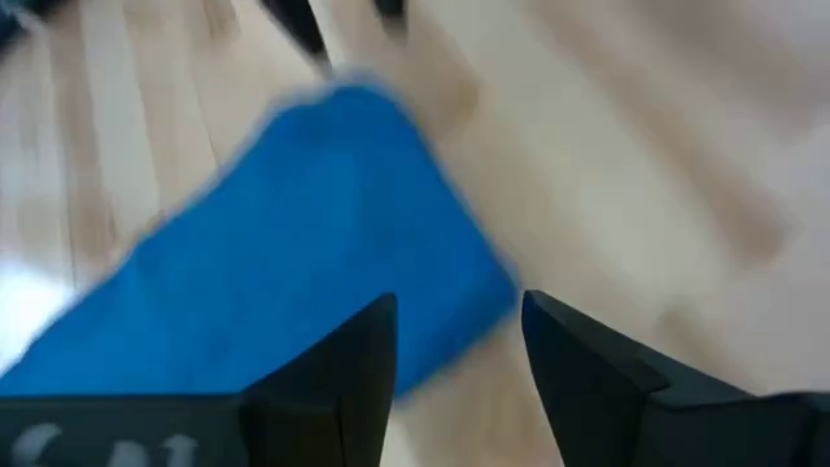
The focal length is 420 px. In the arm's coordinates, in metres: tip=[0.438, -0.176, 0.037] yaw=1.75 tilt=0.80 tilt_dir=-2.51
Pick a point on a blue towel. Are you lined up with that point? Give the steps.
Blue towel: at (332, 225)
Spot straight below the gripper: (496, 331)
Gap right in the image ≈ -0.067 m
Gap up in the image ≈ 0.048 m
Image right, in the arm's axes = (cos(yaw), sin(yaw)) = (cos(1.75), sin(1.75)) = (-0.178, 0.984)
Image up, in the arm's axes = (-sin(yaw), cos(yaw)) = (-0.984, -0.178)
Move = gap right · image right + gap up · image up = -0.067 · (-0.178, 0.984) + 0.048 · (-0.984, -0.178) = (-0.035, -0.074) m
New position = tip + move = (0.438, -0.176) + (-0.035, -0.074) = (0.403, -0.250) m
Length of the move = √((-0.035)² + (-0.074)²) = 0.082 m
Lined up (within 0.02 m)? 0.082 ≥ 0.02, so no
